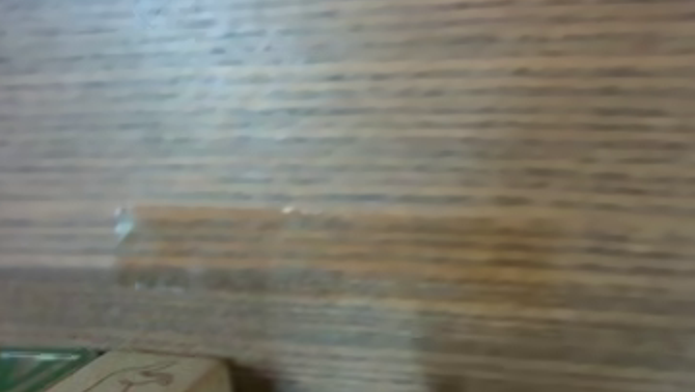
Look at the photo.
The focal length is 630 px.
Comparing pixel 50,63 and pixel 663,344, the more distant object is pixel 50,63.
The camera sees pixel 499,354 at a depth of 116 millimetres.
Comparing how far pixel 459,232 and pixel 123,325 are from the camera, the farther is pixel 123,325.
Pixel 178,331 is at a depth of 139 millimetres.
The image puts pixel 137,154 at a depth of 133 millimetres.
